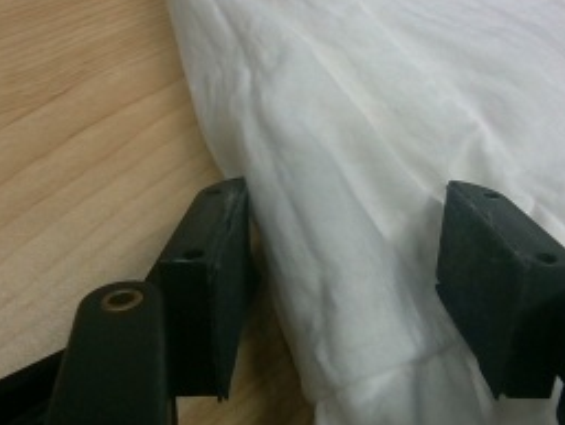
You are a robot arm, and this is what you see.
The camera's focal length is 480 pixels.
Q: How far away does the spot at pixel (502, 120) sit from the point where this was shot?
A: Looks like 13.0 cm.
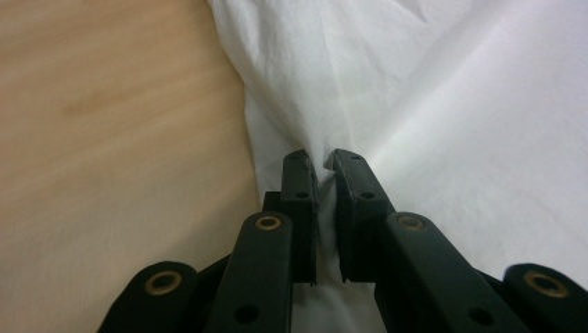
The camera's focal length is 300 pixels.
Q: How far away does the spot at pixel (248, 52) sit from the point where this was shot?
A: Looks like 11.4 cm.
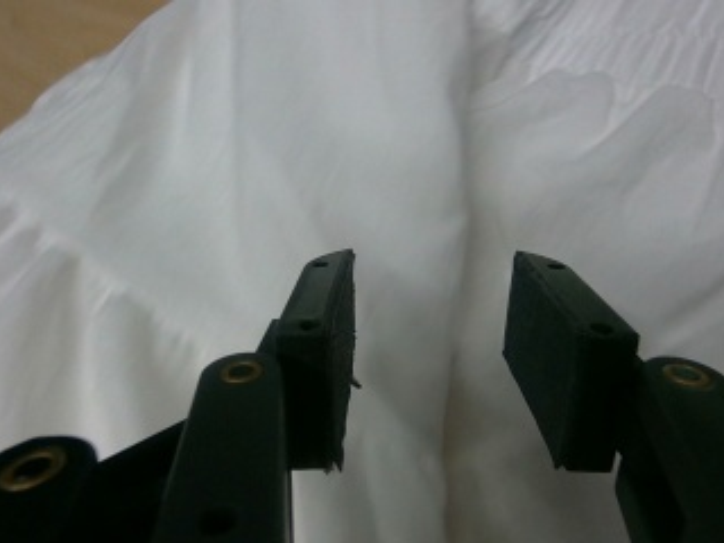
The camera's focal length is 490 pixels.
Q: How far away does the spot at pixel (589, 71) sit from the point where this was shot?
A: Looks like 18.9 cm.
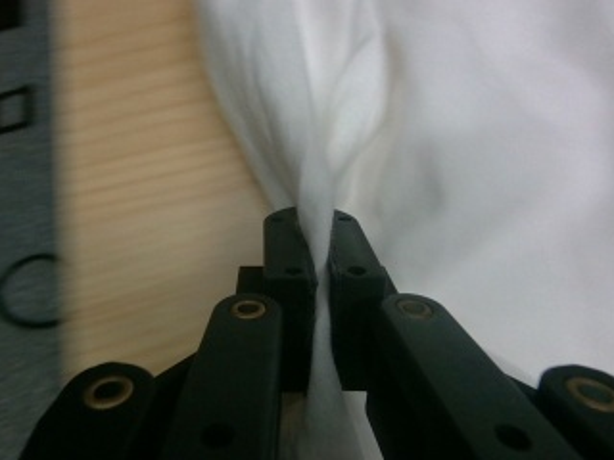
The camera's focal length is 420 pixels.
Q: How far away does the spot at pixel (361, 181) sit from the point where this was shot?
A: Looks like 12.8 cm.
